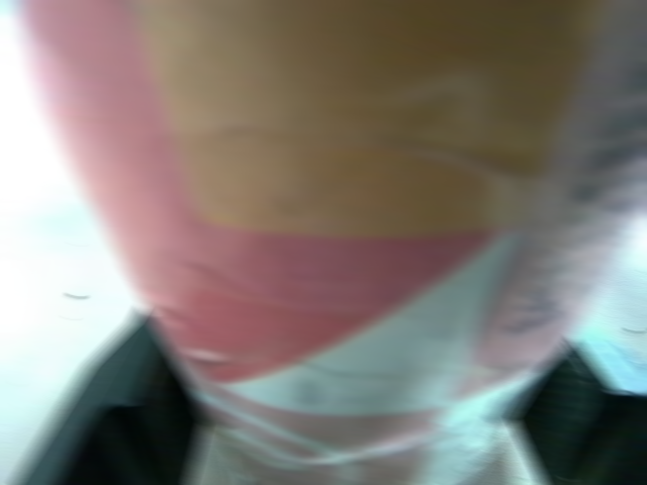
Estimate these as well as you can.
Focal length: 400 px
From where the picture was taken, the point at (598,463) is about 6.2cm away.
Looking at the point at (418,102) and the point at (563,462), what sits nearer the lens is the point at (418,102).
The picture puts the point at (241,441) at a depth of 6.6cm.
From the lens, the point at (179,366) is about 6.5cm away.
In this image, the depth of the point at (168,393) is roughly 6.6cm.
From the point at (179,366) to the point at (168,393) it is 0.5cm.
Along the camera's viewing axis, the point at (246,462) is 7.0cm out.
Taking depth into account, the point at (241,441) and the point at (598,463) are 5.8cm apart.
